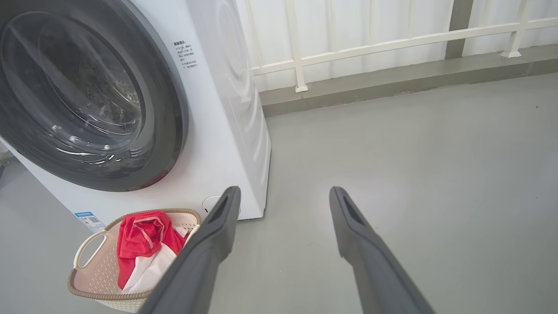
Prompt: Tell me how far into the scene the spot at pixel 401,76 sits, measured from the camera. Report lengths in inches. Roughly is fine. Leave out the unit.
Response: 52

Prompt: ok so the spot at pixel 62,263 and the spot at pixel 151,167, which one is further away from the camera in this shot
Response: spot at pixel 62,263

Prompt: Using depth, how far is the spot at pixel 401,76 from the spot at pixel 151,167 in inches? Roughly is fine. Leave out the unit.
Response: 54

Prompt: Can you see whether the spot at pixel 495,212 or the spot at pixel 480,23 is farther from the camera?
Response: spot at pixel 480,23

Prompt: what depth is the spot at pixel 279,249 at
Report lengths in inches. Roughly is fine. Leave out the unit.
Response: 24

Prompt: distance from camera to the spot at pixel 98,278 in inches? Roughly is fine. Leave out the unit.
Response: 21

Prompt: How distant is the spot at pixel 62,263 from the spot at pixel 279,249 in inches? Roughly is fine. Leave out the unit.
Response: 31

